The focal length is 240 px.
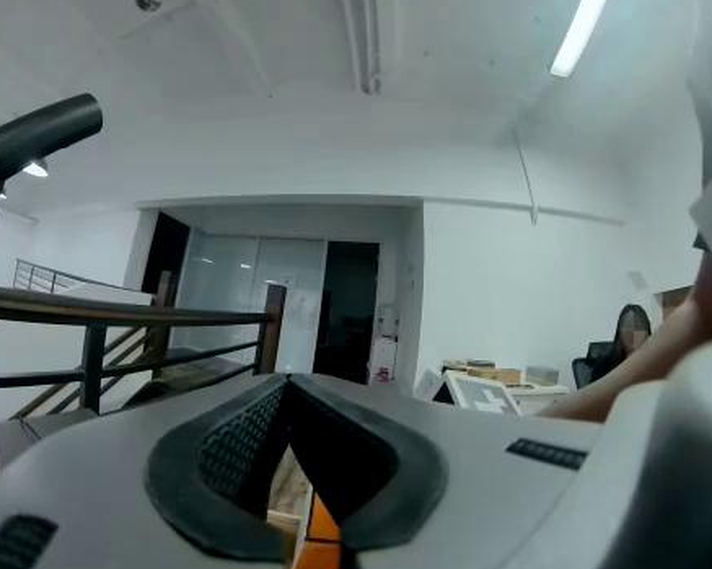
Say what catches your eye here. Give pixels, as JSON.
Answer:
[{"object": "packet", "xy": [318, 546]}]

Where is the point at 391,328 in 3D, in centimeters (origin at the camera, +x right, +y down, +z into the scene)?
(45.5, 55.3, 317.9)

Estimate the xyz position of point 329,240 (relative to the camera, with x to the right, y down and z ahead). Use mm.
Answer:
(-421, -733, 4056)

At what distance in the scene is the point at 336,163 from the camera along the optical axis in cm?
210.5

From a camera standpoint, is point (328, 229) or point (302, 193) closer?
point (302, 193)

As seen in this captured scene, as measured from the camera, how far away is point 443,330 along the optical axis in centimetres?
195.0

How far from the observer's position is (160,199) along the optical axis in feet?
7.04

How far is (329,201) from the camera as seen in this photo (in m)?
2.21

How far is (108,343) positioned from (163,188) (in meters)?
1.87

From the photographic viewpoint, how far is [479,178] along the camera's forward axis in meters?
2.05

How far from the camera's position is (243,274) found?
3.91m

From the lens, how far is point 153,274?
290.6cm

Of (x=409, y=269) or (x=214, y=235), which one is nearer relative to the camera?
(x=409, y=269)

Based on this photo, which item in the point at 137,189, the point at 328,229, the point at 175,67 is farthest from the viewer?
the point at 328,229

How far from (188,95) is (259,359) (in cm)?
324.7

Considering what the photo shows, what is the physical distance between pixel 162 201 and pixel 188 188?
0.46 meters

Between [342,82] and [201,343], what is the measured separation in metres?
4.33

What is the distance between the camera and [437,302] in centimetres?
197.8
